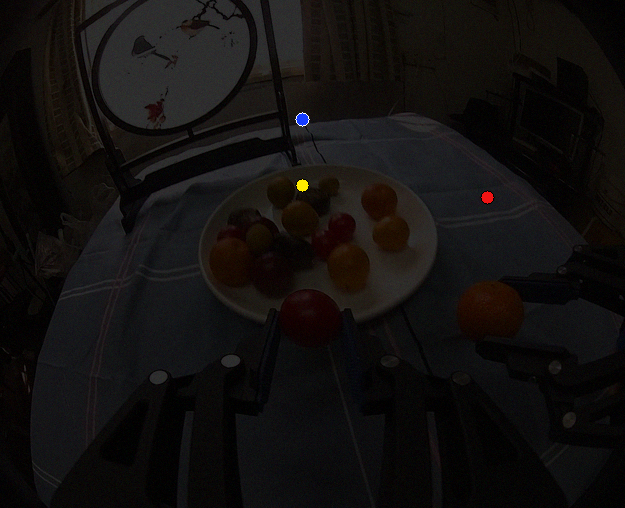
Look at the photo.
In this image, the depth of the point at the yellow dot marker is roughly 13.2 inches.
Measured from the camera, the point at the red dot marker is 11.9 inches away.
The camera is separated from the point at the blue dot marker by 39.2 inches.
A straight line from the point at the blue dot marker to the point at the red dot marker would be 36.9 inches long.
